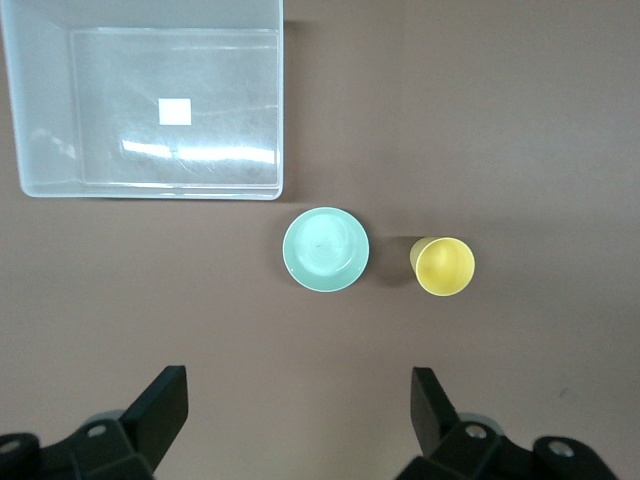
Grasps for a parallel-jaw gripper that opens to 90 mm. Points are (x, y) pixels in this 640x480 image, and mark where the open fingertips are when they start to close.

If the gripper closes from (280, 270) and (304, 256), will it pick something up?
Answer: Yes

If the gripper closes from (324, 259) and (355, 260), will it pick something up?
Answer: No

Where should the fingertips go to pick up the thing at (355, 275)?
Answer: [[350, 246], [373, 245]]

